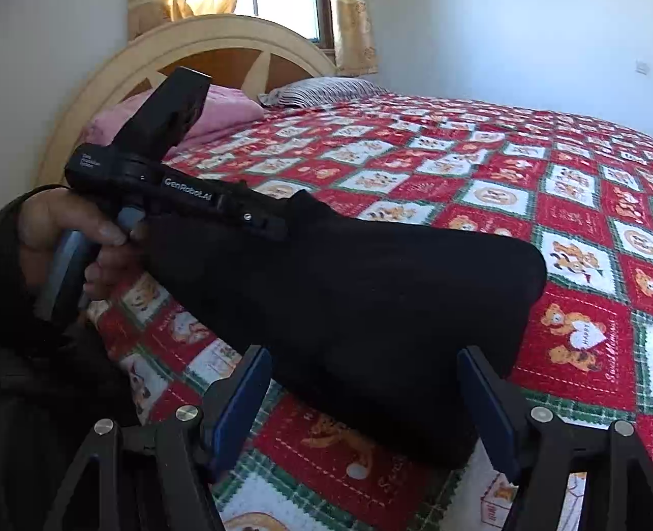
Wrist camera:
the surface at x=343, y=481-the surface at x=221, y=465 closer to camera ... The surface at x=221, y=465.
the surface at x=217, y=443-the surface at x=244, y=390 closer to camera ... The surface at x=217, y=443.
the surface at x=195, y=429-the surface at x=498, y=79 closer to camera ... The surface at x=195, y=429.
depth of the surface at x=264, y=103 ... 140.3 centimetres.
